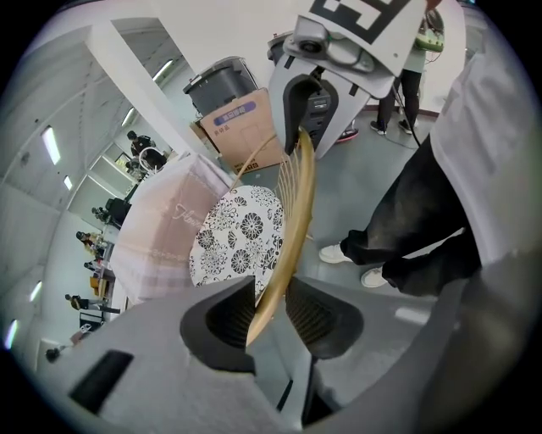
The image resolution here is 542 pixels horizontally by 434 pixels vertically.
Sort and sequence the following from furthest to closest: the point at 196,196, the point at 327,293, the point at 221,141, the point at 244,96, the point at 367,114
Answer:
the point at 367,114 > the point at 221,141 > the point at 244,96 > the point at 196,196 > the point at 327,293

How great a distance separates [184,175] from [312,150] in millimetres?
489

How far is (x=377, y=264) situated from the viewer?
59.4 centimetres

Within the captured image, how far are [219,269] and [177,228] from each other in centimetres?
20.3

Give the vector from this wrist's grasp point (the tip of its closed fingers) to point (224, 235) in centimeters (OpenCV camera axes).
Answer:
(-17.6, 2.2, 33.6)

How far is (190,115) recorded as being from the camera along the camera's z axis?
3030 millimetres

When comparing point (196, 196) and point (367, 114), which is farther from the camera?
point (367, 114)

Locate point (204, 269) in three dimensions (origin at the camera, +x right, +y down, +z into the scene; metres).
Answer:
(-0.233, 0.191, 0.398)

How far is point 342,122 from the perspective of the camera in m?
0.101

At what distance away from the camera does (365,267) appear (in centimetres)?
61.3

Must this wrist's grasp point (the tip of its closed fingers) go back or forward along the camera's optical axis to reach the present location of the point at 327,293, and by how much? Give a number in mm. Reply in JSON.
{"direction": "back", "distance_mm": 49}

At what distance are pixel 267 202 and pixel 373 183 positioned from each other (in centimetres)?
93.6

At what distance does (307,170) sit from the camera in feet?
0.349

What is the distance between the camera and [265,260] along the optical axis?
316 mm

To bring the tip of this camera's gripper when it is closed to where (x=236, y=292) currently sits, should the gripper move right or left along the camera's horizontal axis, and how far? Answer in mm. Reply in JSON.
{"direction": "left", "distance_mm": 28}

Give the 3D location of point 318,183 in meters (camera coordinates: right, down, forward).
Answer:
(0.381, -0.253, 0.995)

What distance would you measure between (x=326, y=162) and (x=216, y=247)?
44.07 inches

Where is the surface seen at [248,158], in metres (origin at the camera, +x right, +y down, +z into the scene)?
(-0.229, -0.568, 1.217)

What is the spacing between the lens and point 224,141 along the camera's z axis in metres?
1.061

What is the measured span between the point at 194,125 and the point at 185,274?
10.568 ft

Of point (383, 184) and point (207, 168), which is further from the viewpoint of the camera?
point (383, 184)

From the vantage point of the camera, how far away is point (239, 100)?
2.549ft

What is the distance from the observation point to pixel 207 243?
1.478ft

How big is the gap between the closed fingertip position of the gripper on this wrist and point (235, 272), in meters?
0.307

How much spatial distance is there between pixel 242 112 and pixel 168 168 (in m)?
0.720

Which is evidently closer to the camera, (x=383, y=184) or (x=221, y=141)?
(x=383, y=184)

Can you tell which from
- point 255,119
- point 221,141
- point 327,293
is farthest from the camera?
point 221,141
